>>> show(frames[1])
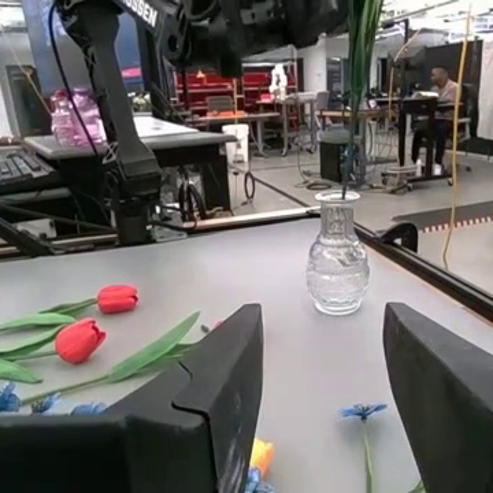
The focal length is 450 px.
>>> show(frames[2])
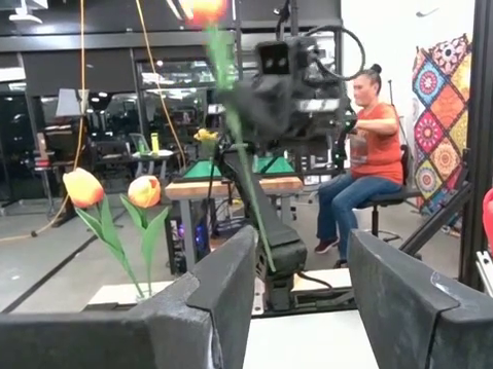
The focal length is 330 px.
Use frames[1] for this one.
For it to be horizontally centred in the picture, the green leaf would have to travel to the right.
